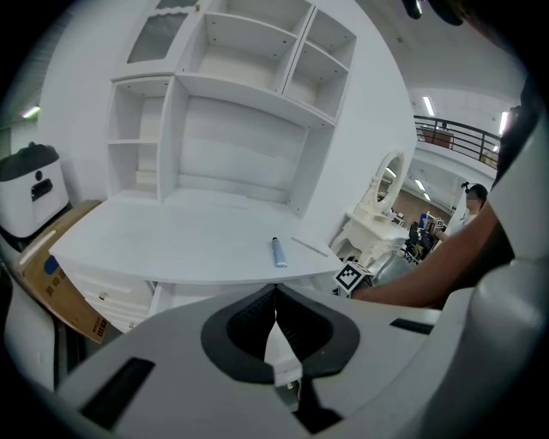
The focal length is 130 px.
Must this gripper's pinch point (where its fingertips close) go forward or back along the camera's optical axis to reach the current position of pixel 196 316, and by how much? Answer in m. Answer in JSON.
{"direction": "back", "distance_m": 0.059}

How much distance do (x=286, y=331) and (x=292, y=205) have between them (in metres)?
0.780

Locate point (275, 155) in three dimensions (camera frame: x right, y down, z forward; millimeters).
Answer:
(12, -390, 733)

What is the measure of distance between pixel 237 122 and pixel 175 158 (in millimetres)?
366

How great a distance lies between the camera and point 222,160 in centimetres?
65.8

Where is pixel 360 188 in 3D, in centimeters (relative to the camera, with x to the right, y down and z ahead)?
(84.4, -31.2, 110.6)

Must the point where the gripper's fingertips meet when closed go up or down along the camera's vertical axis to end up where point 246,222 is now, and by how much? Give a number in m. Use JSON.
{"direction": "up", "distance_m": 0.044}

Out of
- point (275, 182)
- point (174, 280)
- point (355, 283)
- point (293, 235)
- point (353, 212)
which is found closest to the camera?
point (174, 280)

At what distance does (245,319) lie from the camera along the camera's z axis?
0.064 metres

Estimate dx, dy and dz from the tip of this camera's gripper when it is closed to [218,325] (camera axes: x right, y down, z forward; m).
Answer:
(-0.033, -0.006, -0.064)

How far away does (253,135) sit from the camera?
0.641 metres

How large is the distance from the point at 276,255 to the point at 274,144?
63.7 cm

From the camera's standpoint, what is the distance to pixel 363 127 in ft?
2.566

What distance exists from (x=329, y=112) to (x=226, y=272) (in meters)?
0.797

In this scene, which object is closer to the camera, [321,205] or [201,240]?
[201,240]

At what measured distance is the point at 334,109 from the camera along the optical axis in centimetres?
48.0

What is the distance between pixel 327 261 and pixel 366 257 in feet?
2.728

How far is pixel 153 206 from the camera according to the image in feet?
1.353

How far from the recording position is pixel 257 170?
0.745m

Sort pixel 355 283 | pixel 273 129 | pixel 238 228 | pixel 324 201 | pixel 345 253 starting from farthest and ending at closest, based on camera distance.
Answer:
pixel 345 253, pixel 324 201, pixel 273 129, pixel 238 228, pixel 355 283

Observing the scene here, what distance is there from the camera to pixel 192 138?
0.550 m

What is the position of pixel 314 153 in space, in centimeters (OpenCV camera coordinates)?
(22.2, -36.4, 64.9)

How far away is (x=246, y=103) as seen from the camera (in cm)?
50.4

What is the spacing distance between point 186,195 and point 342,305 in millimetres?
717

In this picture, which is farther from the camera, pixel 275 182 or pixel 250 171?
pixel 275 182

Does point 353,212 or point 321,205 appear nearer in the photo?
point 321,205

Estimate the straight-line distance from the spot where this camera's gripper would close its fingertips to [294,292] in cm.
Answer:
1.9
